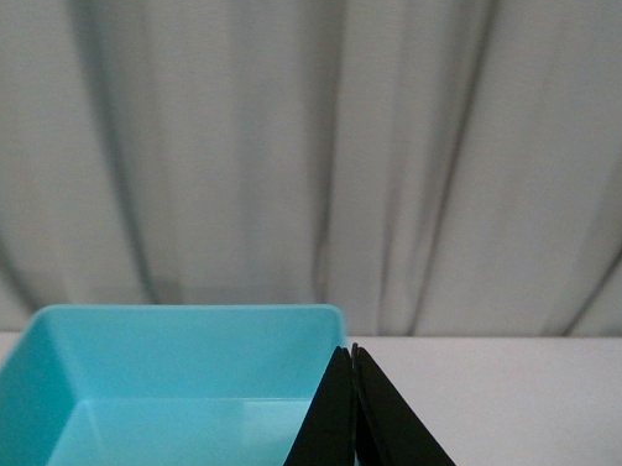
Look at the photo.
<question>Find the depth of the point at column 585, row 443.</question>
<answer>Roughly 41.6 cm.</answer>
<question>At what distance from the camera does the point at column 219, row 399 appear?</question>
<answer>I'd say 43.0 cm.</answer>
<question>From the camera, how far is the point at column 547, row 422?</question>
<answer>43.2 cm or so.</answer>
<question>what is distance of the point at column 411, row 190 to the camera</question>
<answer>Looks like 42.1 cm.</answer>
<question>Tell me the distance from the viewpoint to the point at column 423, row 165.</question>
<answer>That's 41.0 cm.</answer>
<question>Compute the depth of the point at column 385, row 204 in camera coordinates.</question>
<answer>42.2 cm from the camera.</answer>
<question>What's the camera depth reading for the point at column 282, row 286?</question>
<answer>I'd estimate 46.9 cm.</answer>
